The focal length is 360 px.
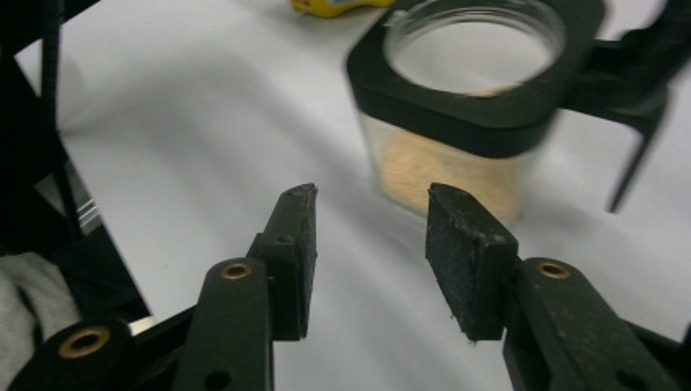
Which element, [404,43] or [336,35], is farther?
[336,35]

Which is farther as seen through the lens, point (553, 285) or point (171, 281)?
point (171, 281)

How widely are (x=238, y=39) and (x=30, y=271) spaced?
0.771 feet

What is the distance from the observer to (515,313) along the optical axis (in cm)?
6.8

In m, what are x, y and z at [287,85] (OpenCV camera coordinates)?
(-0.042, -0.080, 0.259)

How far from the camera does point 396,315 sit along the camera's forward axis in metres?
0.160

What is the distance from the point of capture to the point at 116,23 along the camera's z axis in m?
0.367

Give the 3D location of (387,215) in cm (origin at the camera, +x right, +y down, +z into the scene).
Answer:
(2.2, 1.1, 18.7)

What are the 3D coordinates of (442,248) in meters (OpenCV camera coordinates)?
(0.025, 0.014, 0.090)

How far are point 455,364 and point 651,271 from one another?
88 mm

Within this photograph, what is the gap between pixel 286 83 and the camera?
260 mm

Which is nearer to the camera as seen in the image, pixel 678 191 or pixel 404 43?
pixel 404 43

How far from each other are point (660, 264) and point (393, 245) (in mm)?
110

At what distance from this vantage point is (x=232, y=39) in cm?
30.6

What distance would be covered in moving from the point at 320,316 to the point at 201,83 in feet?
0.707

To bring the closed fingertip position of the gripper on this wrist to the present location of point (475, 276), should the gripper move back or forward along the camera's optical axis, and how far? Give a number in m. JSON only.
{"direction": "back", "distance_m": 0.039}

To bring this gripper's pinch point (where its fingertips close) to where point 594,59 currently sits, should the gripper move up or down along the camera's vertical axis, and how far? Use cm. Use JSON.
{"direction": "up", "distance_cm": 4.9}

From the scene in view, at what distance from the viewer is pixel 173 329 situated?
0.063 metres

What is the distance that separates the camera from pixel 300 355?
161 mm

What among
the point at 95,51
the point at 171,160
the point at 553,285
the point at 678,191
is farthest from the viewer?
the point at 95,51

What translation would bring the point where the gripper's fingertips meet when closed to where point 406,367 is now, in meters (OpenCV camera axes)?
(0.017, 0.066, 0.036)

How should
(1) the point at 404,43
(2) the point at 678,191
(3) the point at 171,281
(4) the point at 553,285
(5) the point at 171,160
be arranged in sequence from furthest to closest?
1. (5) the point at 171,160
2. (3) the point at 171,281
3. (2) the point at 678,191
4. (1) the point at 404,43
5. (4) the point at 553,285

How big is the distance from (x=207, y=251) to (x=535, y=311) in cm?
18.1

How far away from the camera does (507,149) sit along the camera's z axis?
0.350ft

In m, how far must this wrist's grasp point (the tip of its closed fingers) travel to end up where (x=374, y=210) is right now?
0.078

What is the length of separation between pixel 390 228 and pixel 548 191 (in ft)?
0.258

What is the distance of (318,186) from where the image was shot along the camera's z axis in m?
0.207
